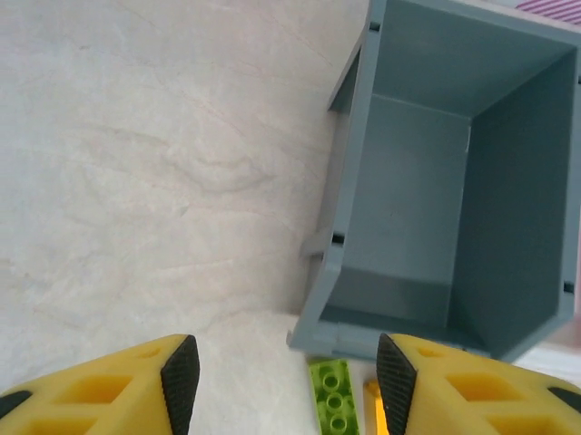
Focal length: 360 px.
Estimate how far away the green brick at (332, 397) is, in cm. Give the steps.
Real size ≈ 3.2 cm
Opposite edges: (313, 400), (352, 394)
Size in pixels = sqrt((352 - 313)^2 + (400 - 394)^2) = 39 px
Depth = focal length * real size / size in pixels = 360 * 3.2 / 39 = 29.5 cm
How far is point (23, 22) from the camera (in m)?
0.317
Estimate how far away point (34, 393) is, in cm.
6.1
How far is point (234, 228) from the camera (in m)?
0.309
